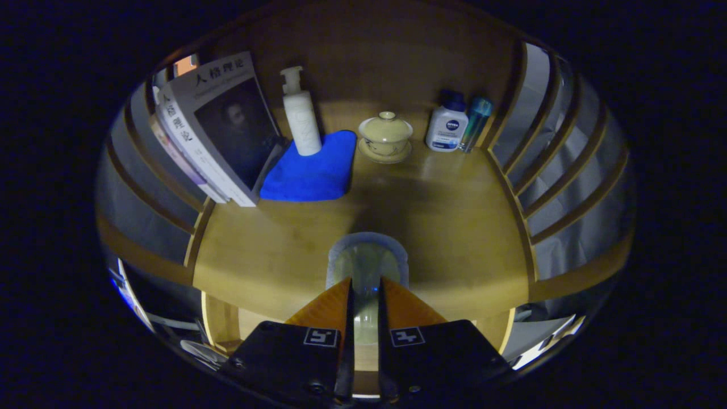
whether the lidded tea bowl @ (386, 136) is farther from the viewer than the blue cloth @ (312, 167)
No
Work out how far the wooden countertop @ (454, 227) is from the camera's viewpoint. In mm, please. Tell me briefly.
Roughly 228 mm.
How far is the white pump bottle @ (301, 113) from where the picture was taken in mm? Tell me briefly.
I'd say 233 mm.
distance from camera to the teal bottle @ (476, 122) in mm? Tell me briefly.
Roughly 242 mm.
